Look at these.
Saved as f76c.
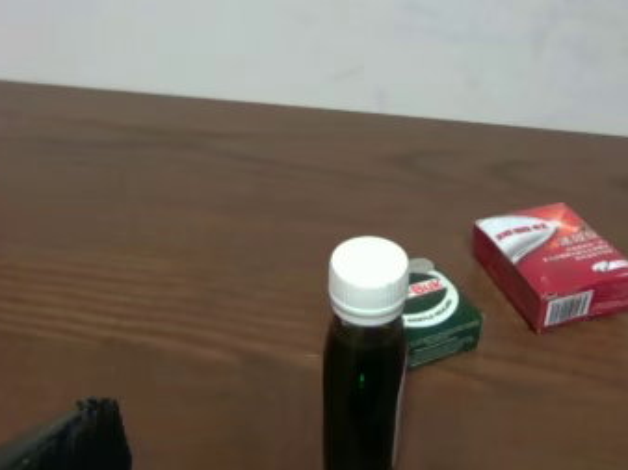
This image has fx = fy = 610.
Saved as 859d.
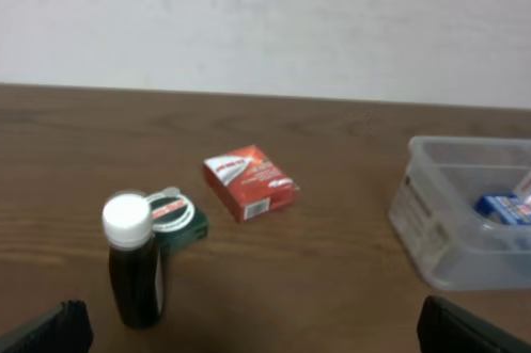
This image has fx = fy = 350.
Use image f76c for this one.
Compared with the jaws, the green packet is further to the right in the image.
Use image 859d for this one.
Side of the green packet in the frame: left.
